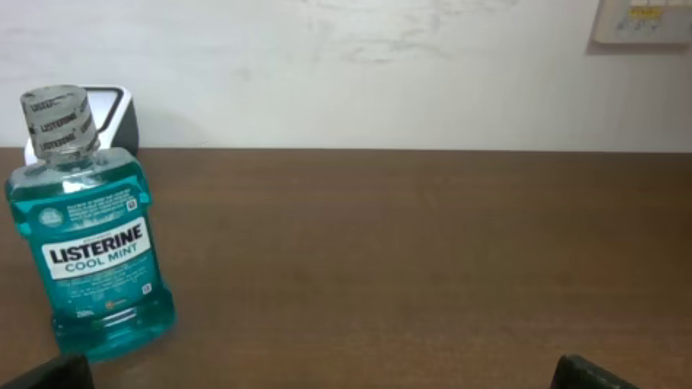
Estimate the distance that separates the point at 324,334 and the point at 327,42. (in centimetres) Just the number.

37.6

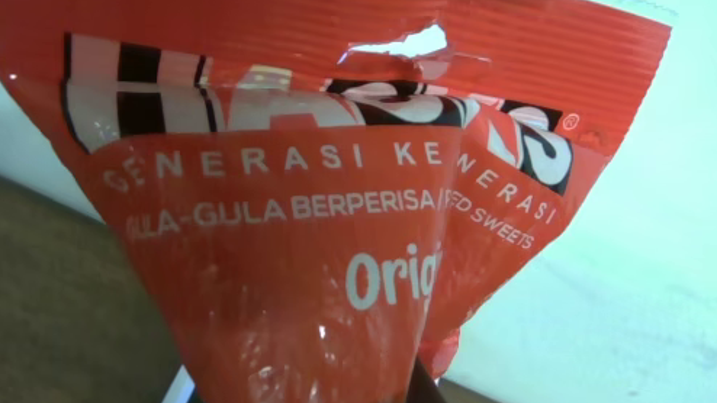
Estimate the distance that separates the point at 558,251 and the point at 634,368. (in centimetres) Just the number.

9.0

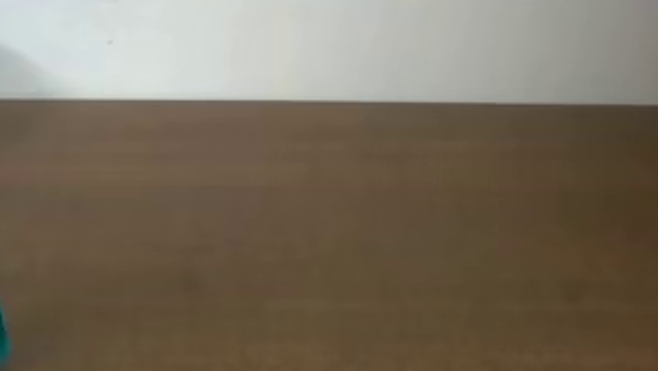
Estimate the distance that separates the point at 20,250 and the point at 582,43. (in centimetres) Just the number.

52.2

